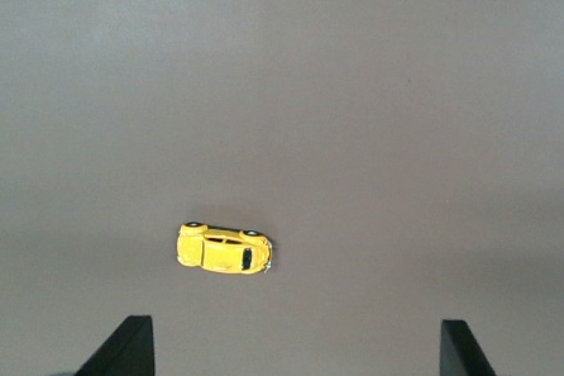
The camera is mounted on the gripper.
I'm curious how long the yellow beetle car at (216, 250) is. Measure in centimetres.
About 10.6 centimetres.
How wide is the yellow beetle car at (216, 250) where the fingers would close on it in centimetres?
About 4.7 centimetres.
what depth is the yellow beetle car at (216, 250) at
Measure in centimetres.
About 53.2 centimetres.
